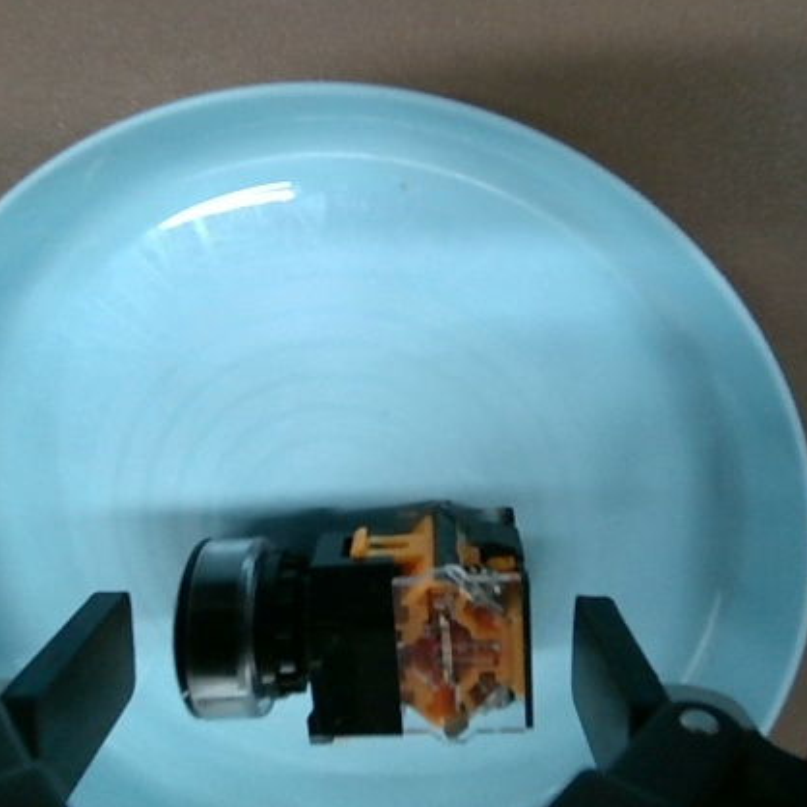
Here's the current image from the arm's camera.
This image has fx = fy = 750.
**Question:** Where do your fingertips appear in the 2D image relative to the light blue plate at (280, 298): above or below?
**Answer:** below

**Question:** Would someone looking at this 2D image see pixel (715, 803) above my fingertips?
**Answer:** no

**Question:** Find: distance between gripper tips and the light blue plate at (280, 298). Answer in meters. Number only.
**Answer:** 0.076

